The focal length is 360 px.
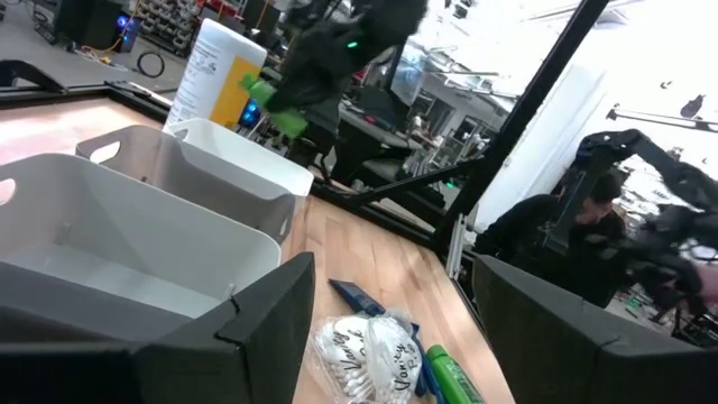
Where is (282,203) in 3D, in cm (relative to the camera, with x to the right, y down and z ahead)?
(-10.8, -0.3, 49.1)

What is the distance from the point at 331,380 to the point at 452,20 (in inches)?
191.15

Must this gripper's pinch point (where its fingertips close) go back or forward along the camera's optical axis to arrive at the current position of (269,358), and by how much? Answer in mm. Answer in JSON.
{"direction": "back", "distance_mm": 40}

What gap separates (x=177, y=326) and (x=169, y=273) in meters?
0.171

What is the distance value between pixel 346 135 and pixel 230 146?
0.707m

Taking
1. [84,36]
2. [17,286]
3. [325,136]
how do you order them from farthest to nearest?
[84,36] → [325,136] → [17,286]

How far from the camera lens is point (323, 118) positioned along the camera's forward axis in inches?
29.75

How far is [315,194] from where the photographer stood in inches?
32.86

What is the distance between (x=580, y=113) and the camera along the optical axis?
3900mm

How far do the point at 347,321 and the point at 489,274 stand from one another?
0.327 m

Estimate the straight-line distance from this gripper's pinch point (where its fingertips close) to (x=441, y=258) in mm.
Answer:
827

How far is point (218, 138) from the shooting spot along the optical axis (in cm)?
61.9

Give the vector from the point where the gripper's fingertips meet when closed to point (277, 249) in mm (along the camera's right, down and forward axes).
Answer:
(-89, 22, 230)

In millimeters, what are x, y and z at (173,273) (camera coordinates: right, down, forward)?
(-192, 68, 367)

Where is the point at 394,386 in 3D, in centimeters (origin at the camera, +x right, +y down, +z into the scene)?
(3.1, 17.1, 34.3)

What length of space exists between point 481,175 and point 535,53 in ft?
13.591

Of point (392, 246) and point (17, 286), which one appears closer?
point (17, 286)

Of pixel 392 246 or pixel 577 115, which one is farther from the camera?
pixel 577 115

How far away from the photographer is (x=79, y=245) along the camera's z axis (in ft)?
1.136

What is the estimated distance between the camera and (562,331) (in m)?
0.066

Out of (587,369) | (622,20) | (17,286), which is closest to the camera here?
(587,369)

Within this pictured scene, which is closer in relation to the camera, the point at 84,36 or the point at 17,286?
the point at 17,286

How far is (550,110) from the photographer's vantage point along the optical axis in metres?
4.029

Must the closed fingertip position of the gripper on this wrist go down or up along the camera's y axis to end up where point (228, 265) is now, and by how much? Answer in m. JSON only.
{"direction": "down", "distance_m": 0.041}

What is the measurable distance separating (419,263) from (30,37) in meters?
3.457

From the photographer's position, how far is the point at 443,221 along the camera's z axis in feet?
3.092

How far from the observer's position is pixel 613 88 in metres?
4.009
